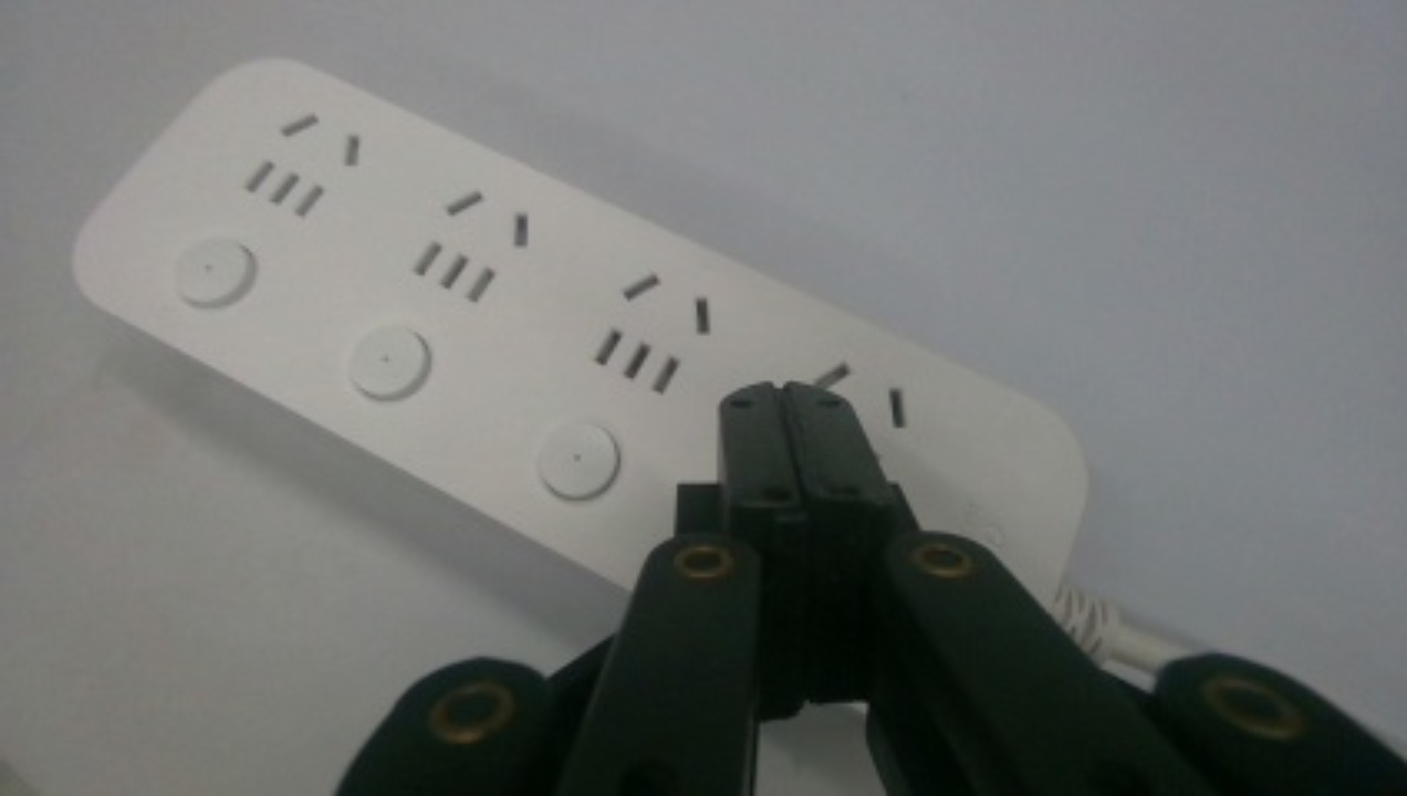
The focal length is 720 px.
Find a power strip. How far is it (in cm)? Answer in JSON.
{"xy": [502, 316], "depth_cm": 14.3}
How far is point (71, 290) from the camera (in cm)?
17.5
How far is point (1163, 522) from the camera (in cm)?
16.7
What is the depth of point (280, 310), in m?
0.14
